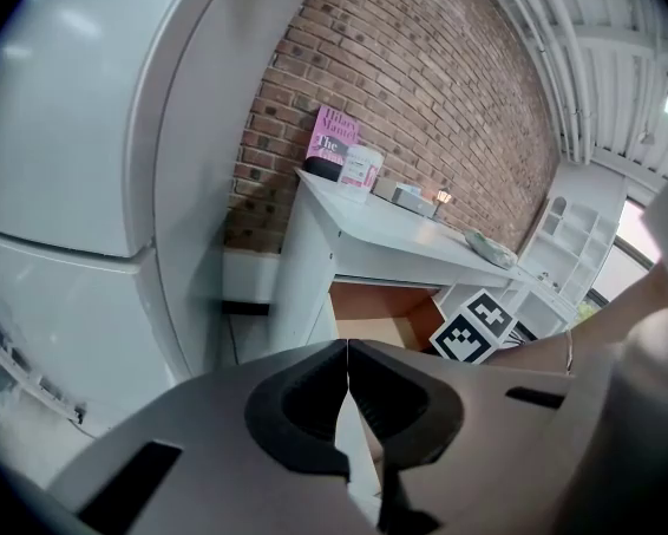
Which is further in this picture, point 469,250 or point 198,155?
point 469,250

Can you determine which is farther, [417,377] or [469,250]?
[469,250]

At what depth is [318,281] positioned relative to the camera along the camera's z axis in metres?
0.262

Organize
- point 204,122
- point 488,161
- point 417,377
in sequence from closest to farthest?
point 417,377, point 204,122, point 488,161

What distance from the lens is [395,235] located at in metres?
0.162

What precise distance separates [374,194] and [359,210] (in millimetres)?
608

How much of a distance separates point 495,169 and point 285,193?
143.7 centimetres

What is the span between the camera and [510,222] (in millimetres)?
1357

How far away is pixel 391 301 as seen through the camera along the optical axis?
0.367 metres

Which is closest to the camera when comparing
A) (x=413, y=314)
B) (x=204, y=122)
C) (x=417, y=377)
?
(x=417, y=377)

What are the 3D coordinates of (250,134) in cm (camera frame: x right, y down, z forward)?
(-28.8, -44.4, 48.5)

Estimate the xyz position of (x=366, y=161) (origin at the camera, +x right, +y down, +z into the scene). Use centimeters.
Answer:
(4.3, -14.4, 21.5)

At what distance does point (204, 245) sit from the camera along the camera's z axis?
0.340m

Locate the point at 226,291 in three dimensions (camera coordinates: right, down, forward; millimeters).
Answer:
(-507, 115, 777)

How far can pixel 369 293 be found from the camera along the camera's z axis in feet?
1.050

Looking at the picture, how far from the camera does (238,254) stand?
2.316 ft

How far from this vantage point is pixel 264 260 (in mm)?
759

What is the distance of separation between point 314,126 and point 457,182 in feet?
2.930

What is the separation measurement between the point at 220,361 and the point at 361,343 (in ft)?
2.758

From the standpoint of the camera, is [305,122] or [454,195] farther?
[454,195]

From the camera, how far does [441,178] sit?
81.8cm

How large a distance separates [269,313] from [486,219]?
1.732m

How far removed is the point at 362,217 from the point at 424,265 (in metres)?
0.167
